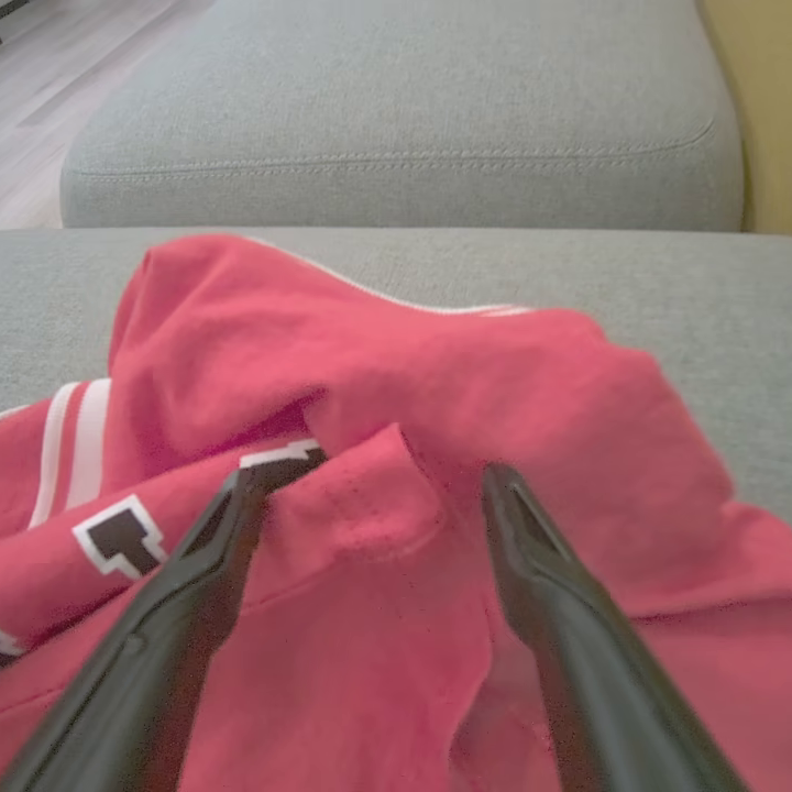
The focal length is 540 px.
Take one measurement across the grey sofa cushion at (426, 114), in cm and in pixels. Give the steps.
Physical size ≈ 50.6 cm
Endpoints: (95, 114), (733, 114)
Size in the image = 733 - 95 = 638 px
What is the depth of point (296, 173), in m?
0.39
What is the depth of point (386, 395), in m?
0.10
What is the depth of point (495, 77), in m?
0.37
